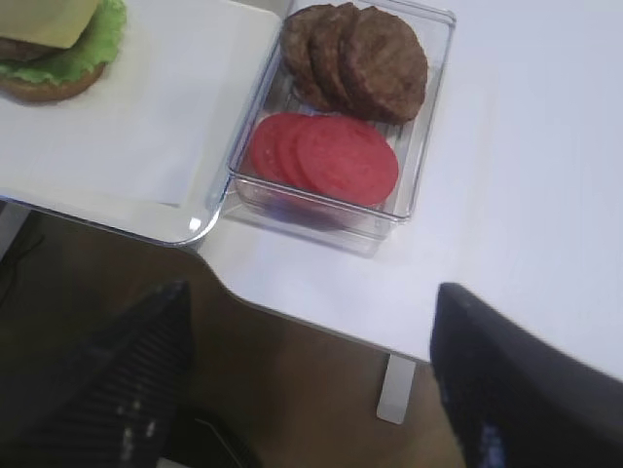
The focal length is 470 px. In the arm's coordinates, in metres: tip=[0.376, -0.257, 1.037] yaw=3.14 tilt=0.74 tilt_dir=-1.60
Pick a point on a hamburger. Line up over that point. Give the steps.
Hamburger: at (65, 54)
Going straight down, the gripper lands at: (298, 391)
Gap right in the picture ≈ -0.187 m
Gap up in the picture ≈ 0.233 m
Picture right, in the arm's axes = (cos(yaw), sin(yaw)) = (cos(3.14), sin(3.14)) = (-1.000, 0.002)
Picture up, in the arm's axes = (-sin(yaw), cos(yaw)) = (-0.002, -1.000)
Move = gap right × picture right + gap up × picture up = -0.187 × (-1.000, 0.002) + 0.233 × (-0.002, -1.000) = (0.187, -0.233) m
Target = tip + move = (0.376, -0.257) + (0.187, -0.233) = (0.563, -0.490) m
Length of the move = √(0.187² + (-0.233)²) = 0.299 m
Lined up already (within 0.02 m)? 0.299 ≥ 0.02, so no
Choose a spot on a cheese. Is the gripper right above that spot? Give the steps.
Cheese: at (54, 23)
Going straight down, the gripper lands at: (298, 391)
Gap right in the picture ≈ -0.188 m
Gap up in the picture ≈ 0.244 m
Picture right, in the arm's axes = (cos(yaw), sin(yaw)) = (cos(3.14), sin(3.14)) = (-1.000, 0.002)
Picture up, in the arm's axes = (-sin(yaw), cos(yaw)) = (-0.002, -1.000)
Move = gap right × picture right + gap up × picture up = -0.188 × (-1.000, 0.002) + 0.244 × (-0.002, -1.000) = (0.188, -0.244) m
Target = tip + move = (0.376, -0.257) + (0.188, -0.244) = (0.564, -0.501) m
Length of the move = √(0.188² + (-0.244)²) = 0.308 m
Lined up (within 0.02 m)? 0.308 ≥ 0.02, so no
